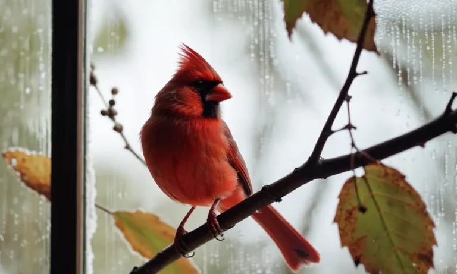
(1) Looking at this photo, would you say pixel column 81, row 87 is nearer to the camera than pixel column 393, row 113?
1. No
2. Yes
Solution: 1
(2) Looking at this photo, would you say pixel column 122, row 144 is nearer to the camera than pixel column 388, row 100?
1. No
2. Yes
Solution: 1
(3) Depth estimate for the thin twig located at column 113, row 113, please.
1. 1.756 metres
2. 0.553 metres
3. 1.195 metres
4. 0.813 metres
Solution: 2
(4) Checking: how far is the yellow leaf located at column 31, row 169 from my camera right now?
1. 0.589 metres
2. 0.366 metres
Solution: 1
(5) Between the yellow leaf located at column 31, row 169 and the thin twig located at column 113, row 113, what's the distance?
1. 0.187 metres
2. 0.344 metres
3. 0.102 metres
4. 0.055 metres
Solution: 3
